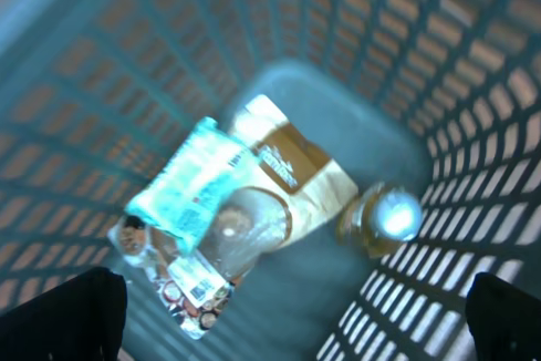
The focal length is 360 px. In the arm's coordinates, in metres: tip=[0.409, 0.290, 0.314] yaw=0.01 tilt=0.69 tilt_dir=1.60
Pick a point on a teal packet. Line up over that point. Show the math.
Teal packet: pixel (205, 173)
Spot straight below the gripper: (293, 257)
Offset right in the picture ≈ -0.088 m
Offset up in the picture ≈ 0.080 m
Picture right, in the arm's axes = (cos(yaw), sin(yaw)) = (cos(0.01), sin(0.01)) = (1.000, 0.010)
Picture up, in the arm's axes = (-sin(yaw), cos(yaw)) = (-0.010, 1.000)
Move = offset right · picture right + offset up · picture up = -0.088 · (1.000, 0.010) + 0.080 · (-0.010, 1.000) = (-0.089, 0.079) m
Target = tip + move = (0.409, 0.290) + (-0.089, 0.079) = (0.320, 0.369) m
Distance to move = √((-0.089)² + 0.079²) = 0.119 m
Already lined up (within 0.02 m)? 0.119 ≥ 0.02, so no
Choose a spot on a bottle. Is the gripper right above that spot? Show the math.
Bottle: pixel (382, 216)
Spot straight below the gripper: (293, 257)
Offset right in the picture ≈ 0.056 m
Offset up in the picture ≈ 0.030 m
Picture right, in the arm's axes = (cos(yaw), sin(yaw)) = (cos(0.01), sin(0.01)) = (1.000, 0.010)
Picture up, in the arm's axes = (-sin(yaw), cos(yaw)) = (-0.010, 1.000)
Move = offset right · picture right + offset up · picture up = 0.056 · (1.000, 0.010) + 0.030 · (-0.010, 1.000) = (0.056, 0.031) m
Target = tip + move = (0.409, 0.290) + (0.056, 0.031) = (0.465, 0.321) m
Distance to move = √(0.056² + 0.031²) = 0.064 m
Lined up (within 0.02 m)? 0.064 ≥ 0.02, so no
